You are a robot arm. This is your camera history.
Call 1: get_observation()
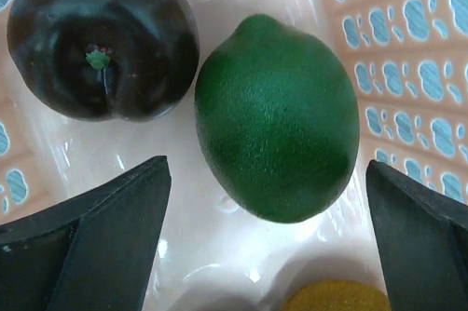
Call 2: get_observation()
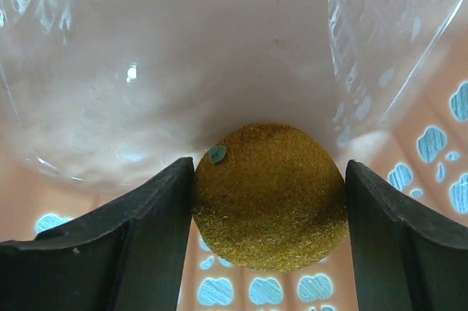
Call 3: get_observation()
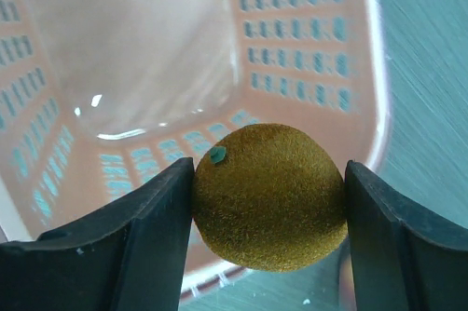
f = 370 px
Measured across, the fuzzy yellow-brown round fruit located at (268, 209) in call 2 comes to 5.4 cm.
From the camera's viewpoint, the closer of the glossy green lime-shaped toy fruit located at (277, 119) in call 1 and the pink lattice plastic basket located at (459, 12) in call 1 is the pink lattice plastic basket.
